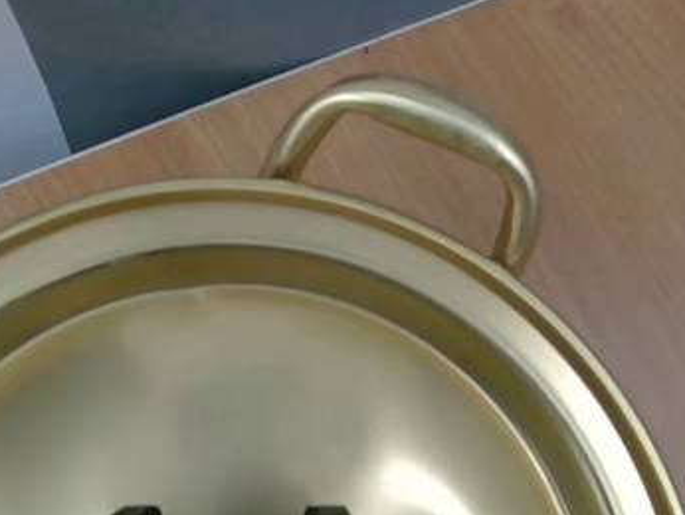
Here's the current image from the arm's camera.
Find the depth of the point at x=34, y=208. 21.9 cm
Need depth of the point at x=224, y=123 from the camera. 23.8 cm
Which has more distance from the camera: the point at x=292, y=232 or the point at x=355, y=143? The point at x=355, y=143
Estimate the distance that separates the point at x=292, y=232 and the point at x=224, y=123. 10.3 cm
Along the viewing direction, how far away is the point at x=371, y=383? 14.7 cm
